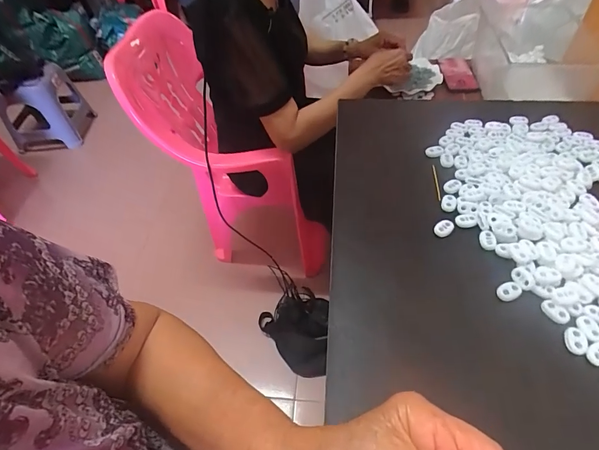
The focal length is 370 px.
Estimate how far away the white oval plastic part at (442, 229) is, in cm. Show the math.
Edges: (433, 228), (454, 228)
Actual span ≈ 2.1 cm
Span in the image = 454 - 433 = 21 px
Depth = focal length · actual span / span in the image = 370 · 2.1 / 21 = 37.0 cm
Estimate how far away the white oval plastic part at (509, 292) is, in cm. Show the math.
Edges: (496, 291), (522, 291)
Actual span ≈ 2.4 cm
Span in the image = 522 - 496 = 26 px
Depth = focal length · actual span / span in the image = 370 · 2.4 / 26 = 34.2 cm
